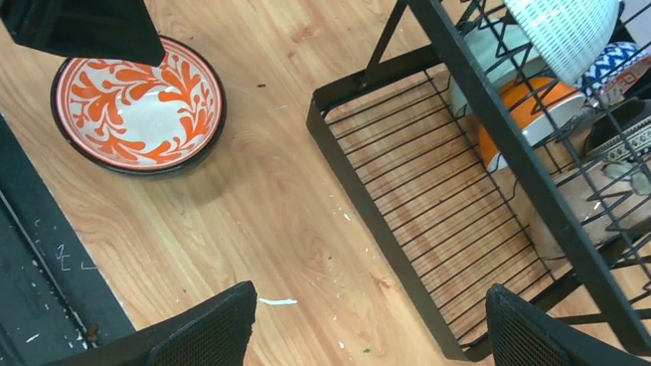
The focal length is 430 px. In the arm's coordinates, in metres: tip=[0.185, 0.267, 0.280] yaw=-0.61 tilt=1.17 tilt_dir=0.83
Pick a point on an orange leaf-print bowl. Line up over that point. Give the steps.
Orange leaf-print bowl: at (140, 113)
Spot straight below the gripper: (296, 334)
Error right in the image ≈ -0.149 m
Error up in the image ≈ 0.183 m
Image right, in the arm's axes = (cos(yaw), sin(yaw)) = (cos(-0.61), sin(-0.61)) = (0.820, -0.573)
Image up, in the arm's axes = (-sin(yaw), cos(yaw)) = (0.573, 0.820)
Move = error right × image right + error up × image up = -0.149 × (0.820, -0.573) + 0.183 × (0.573, 0.820) = (-0.017, 0.235) m
Target = tip + move = (0.185, 0.267) + (-0.017, 0.235) = (0.168, 0.502) m
Length of the move = √((-0.017)² + 0.235²) = 0.236 m
Lined up to begin with (within 0.02 m)? 0.236 ≥ 0.02, so no
